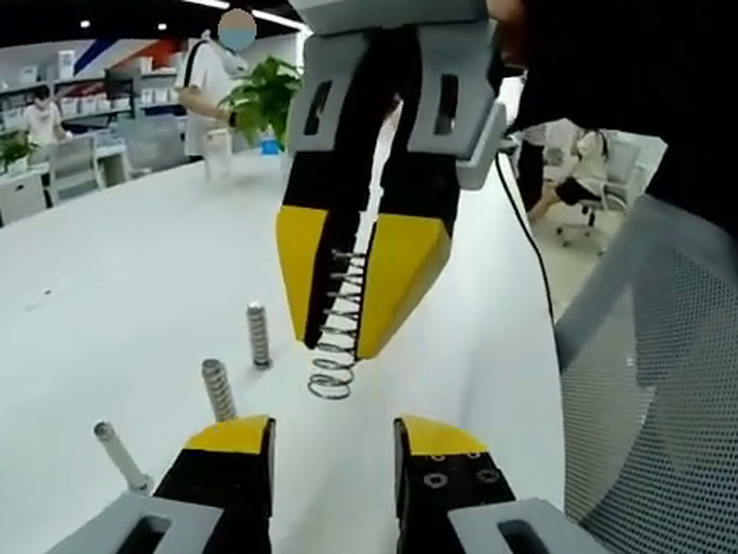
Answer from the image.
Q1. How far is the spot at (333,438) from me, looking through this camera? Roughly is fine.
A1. approximately 22 centimeters

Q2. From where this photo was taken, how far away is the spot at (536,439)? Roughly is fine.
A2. approximately 22 centimeters

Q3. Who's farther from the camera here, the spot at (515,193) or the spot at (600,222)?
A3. the spot at (600,222)

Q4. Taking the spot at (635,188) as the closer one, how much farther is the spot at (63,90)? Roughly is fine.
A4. approximately 66 centimeters

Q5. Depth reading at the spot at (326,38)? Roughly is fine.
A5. approximately 13 centimeters

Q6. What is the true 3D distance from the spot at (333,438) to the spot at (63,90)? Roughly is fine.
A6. approximately 539 centimeters

